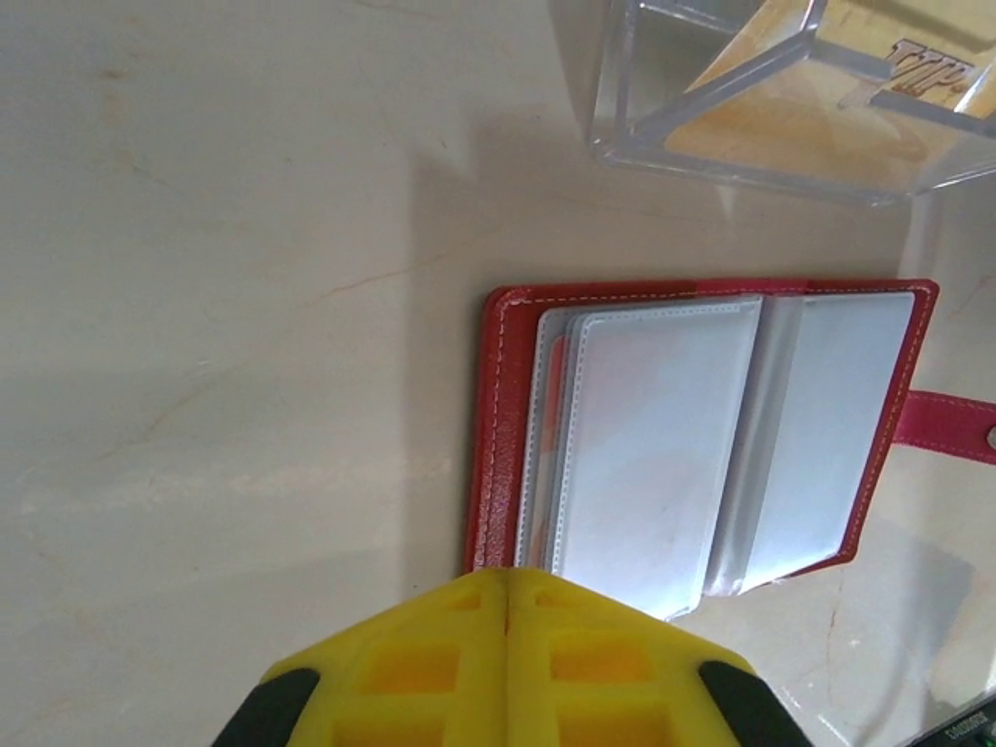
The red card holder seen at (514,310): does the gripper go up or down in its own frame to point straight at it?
The gripper should go up.
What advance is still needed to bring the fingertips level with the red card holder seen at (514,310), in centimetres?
5 centimetres ahead.
